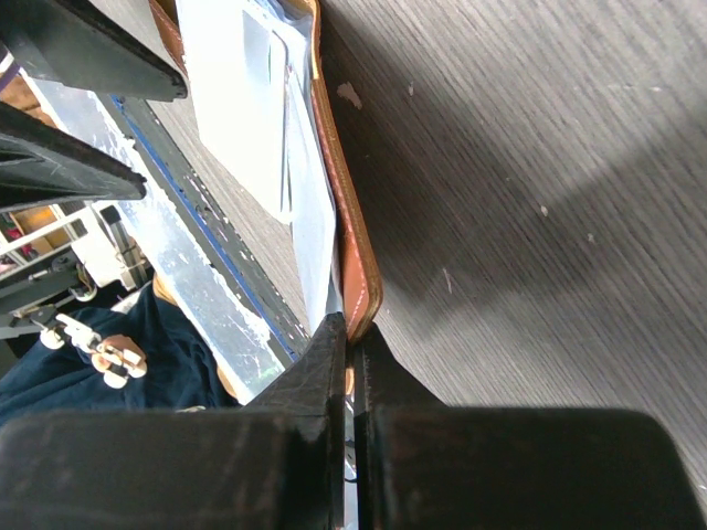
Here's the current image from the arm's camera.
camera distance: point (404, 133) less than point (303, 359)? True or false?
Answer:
false
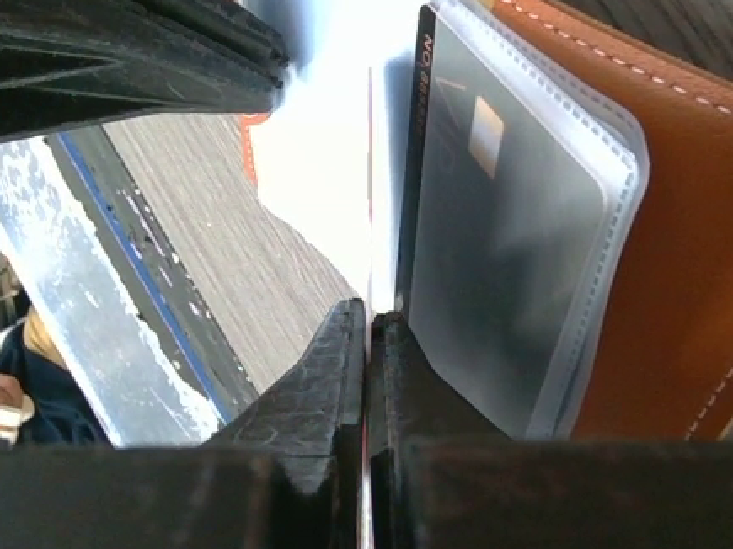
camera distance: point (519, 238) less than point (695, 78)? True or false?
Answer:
false
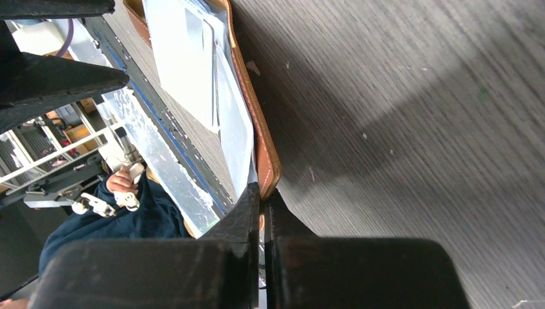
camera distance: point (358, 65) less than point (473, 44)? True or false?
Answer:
false
